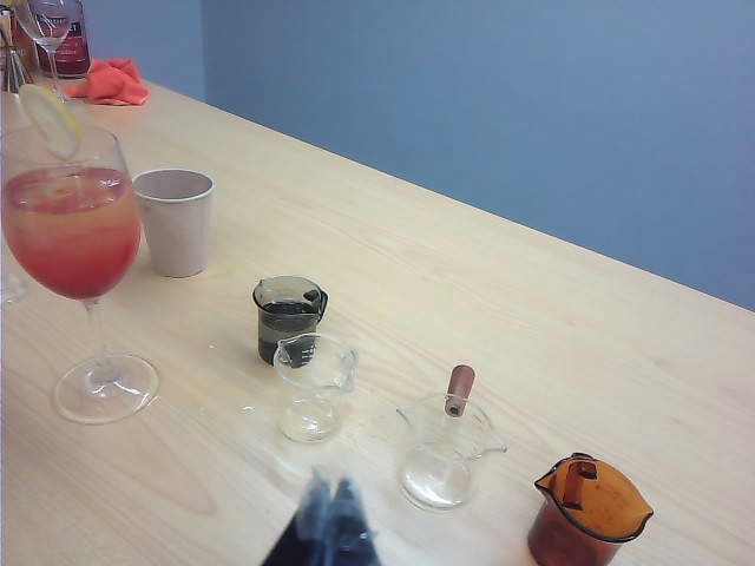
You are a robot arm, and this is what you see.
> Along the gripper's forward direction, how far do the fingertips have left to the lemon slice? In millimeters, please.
269 millimetres in the pointing direction.
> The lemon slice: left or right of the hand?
Left.
